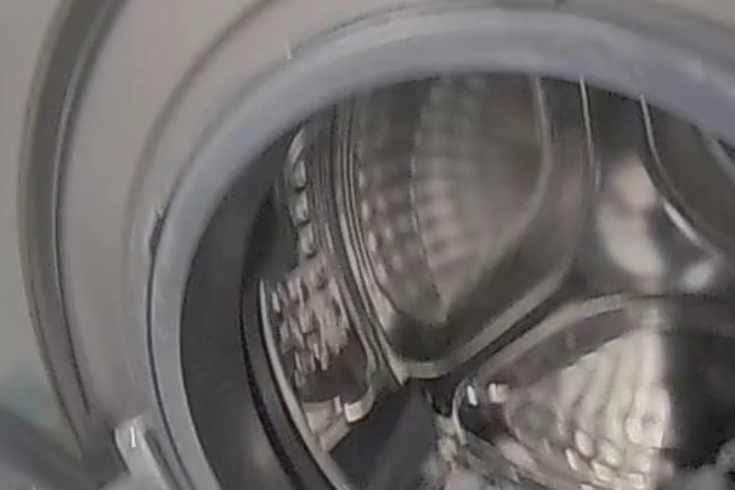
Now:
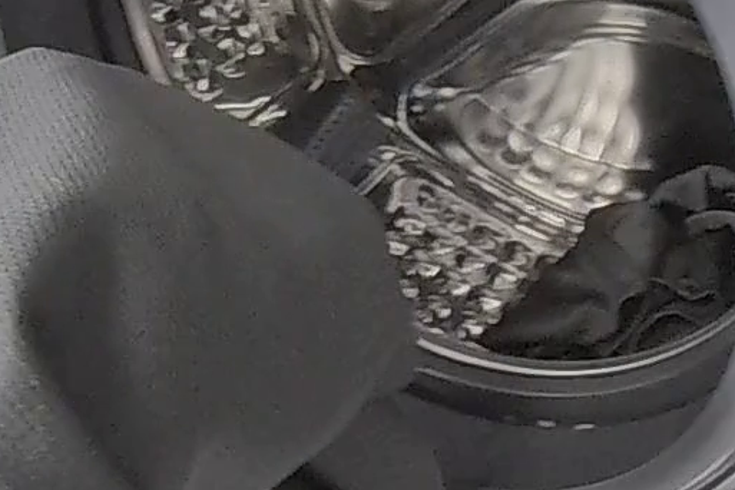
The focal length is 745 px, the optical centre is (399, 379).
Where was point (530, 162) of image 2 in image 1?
[574, 448]
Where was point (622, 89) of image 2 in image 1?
[658, 375]
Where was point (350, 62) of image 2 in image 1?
[404, 371]
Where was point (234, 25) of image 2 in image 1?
[302, 339]
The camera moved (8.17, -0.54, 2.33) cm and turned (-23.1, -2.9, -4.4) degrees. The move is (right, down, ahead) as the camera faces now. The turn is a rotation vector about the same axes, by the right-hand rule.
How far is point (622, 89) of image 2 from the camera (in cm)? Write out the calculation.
Match in image 1: (658, 375)
Lens distortion: too large to triangulate
Depth ≈ 46.6 cm
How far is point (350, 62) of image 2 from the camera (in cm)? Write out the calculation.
Match in image 1: (404, 371)
Lens distortion: too large to triangulate
Depth ≈ 55.6 cm
